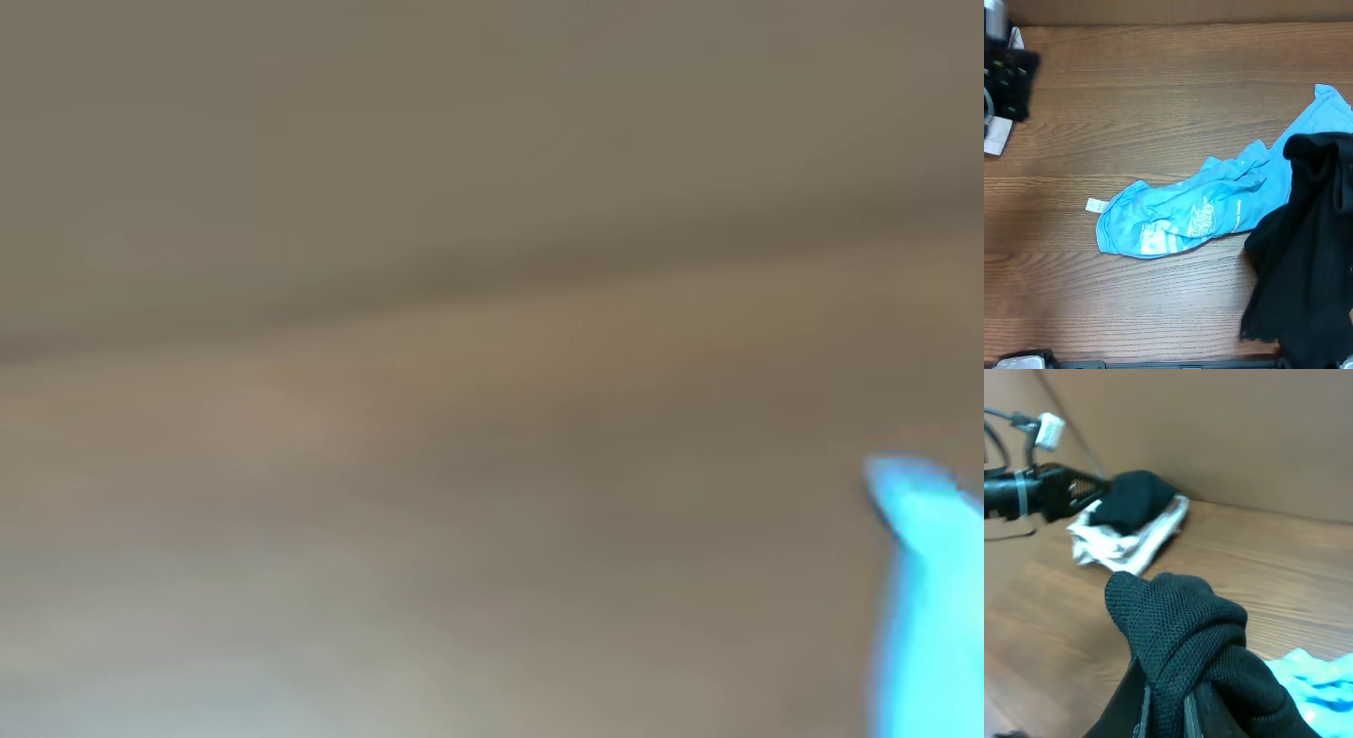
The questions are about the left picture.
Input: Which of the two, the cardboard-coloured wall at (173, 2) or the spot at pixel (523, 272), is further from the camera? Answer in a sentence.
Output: Seen from the camera, of the cardboard-coloured wall at (173, 2) and the spot at pixel (523, 272) the further one is the spot at pixel (523, 272).
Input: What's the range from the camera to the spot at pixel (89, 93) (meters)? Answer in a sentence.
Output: From where the picture was taken, the spot at pixel (89, 93) is about 0.475 m away.
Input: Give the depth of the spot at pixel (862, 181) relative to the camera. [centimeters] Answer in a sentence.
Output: The z-distance from the camera to the spot at pixel (862, 181) is 82.9 cm.
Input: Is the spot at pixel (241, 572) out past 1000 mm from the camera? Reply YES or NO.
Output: NO
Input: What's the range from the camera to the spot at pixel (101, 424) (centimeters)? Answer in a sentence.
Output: The estimated depth of the spot at pixel (101, 424) from the camera is 58.0 cm.
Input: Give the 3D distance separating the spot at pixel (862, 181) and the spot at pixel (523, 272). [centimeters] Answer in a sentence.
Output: The Euclidean distance from the spot at pixel (862, 181) to the spot at pixel (523, 272) measures 22.8 cm.
